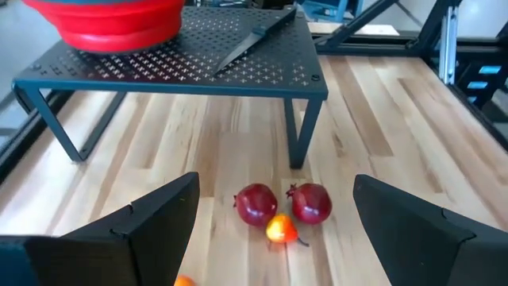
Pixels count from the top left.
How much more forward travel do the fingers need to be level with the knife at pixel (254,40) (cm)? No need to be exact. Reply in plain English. Depth-wise, along the approach, the knife at pixel (254,40) lies in front of the fingers by 25cm.
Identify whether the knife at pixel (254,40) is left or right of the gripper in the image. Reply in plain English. The knife at pixel (254,40) lies to the gripper's left.
